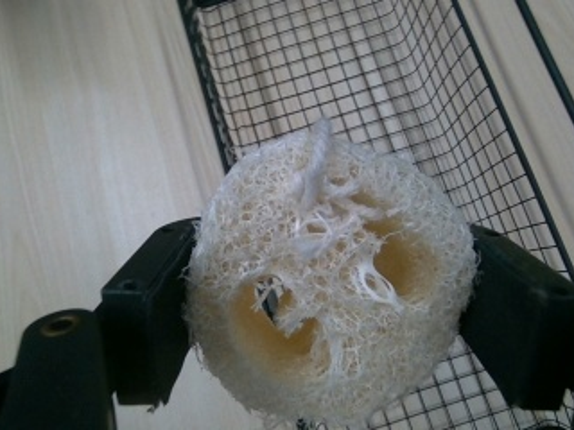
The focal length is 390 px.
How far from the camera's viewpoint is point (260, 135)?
28.7 cm

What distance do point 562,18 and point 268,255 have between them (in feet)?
1.123

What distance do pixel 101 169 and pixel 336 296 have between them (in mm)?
269

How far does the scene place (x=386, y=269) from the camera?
0.230ft

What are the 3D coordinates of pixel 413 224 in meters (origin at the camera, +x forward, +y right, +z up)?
(0.065, 0.021, -0.002)

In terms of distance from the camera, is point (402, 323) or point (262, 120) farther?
point (262, 120)

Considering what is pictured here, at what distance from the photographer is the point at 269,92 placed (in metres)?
0.292

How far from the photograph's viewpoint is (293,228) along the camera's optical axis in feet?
0.211

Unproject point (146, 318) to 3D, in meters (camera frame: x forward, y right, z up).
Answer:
(0.064, -0.023, -0.017)

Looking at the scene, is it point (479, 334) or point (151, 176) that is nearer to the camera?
point (479, 334)

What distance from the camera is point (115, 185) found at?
0.933 ft

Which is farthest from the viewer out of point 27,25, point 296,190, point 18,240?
point 27,25

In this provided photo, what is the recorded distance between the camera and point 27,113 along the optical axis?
0.297 metres

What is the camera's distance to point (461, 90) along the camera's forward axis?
0.285 meters

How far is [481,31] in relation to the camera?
292mm

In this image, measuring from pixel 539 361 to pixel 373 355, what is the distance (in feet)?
0.090

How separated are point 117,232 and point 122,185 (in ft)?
0.113

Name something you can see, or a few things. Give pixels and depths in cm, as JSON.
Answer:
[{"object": "sponge", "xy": [330, 276], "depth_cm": 6.5}, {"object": "basket", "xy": [408, 81], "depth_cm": 28.9}]
